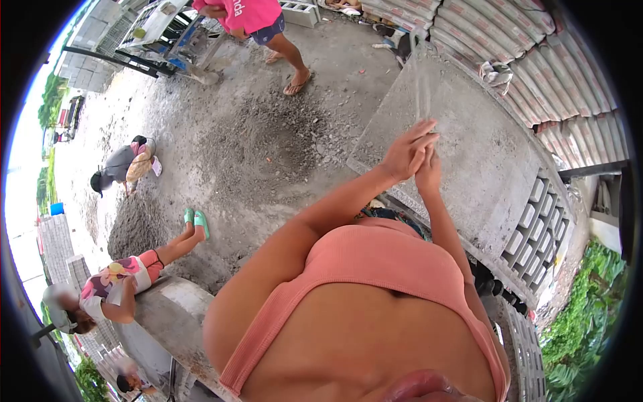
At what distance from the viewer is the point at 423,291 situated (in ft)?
0.69

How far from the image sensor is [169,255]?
3.503ft

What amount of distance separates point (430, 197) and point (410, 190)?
13.8cm

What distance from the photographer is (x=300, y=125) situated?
1.30 meters

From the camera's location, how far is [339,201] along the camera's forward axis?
16.11 inches

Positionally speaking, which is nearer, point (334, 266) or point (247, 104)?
point (334, 266)

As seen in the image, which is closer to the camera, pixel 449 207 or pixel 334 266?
pixel 334 266

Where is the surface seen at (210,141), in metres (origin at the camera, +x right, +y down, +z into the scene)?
(-0.894, -0.582, 1.429)

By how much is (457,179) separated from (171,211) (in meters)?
2.11

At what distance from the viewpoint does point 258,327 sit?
16.3 centimetres

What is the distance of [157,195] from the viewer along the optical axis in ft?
5.25

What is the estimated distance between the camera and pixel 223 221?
1.50 m

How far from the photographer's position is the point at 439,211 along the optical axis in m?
0.38

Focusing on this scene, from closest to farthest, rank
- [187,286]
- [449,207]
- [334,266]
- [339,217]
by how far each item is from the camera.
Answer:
[334,266]
[339,217]
[449,207]
[187,286]

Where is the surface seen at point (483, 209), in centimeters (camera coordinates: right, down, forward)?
(49.6, -0.9, 48.2)

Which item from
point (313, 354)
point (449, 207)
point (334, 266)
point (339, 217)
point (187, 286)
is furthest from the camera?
point (187, 286)

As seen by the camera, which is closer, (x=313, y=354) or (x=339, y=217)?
(x=313, y=354)

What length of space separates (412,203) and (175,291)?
1218mm

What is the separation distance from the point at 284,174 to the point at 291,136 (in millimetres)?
256

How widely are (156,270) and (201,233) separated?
609 millimetres

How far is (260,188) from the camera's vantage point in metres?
1.37

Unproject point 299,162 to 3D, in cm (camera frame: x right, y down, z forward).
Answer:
(-13.4, -33.1, 132.5)

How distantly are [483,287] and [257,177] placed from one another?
138.4cm
